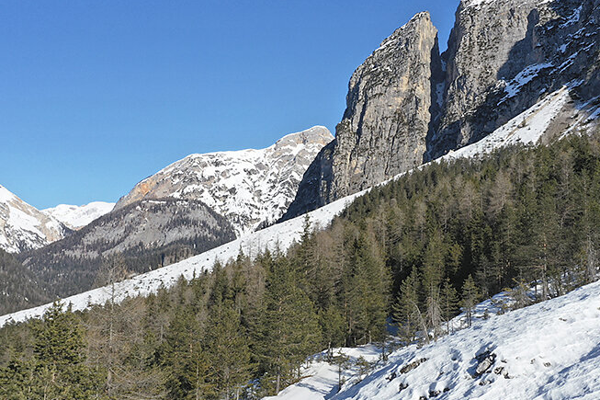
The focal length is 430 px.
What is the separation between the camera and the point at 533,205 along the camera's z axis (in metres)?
53.5

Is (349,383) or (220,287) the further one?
(220,287)

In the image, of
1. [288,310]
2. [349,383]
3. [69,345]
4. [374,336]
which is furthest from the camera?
[374,336]

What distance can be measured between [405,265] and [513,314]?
1663 inches

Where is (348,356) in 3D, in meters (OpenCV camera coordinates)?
(5.35, 17.29, 45.76)

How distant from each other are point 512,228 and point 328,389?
31.5m

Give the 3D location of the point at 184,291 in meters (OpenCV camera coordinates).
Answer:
(-20.96, 16.98, 77.52)

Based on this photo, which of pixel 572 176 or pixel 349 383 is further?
pixel 572 176

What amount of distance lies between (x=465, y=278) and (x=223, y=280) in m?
37.4

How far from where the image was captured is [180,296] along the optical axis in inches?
3013

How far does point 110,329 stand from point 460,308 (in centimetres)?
4094

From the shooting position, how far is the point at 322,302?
198 ft

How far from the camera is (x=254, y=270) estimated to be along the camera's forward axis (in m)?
74.4

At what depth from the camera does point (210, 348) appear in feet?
127

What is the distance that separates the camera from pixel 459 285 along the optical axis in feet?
200

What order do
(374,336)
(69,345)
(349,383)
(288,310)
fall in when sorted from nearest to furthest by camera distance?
(69,345) < (349,383) < (288,310) < (374,336)

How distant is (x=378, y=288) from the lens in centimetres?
5886

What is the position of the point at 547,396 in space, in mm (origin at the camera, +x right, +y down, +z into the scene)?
(10413, 8321, 17154)

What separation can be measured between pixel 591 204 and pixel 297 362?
36661 millimetres

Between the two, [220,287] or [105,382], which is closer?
[105,382]

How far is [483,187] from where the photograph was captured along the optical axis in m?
77.9

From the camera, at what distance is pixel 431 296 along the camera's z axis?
48237 mm

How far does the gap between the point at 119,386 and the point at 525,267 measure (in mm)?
42128
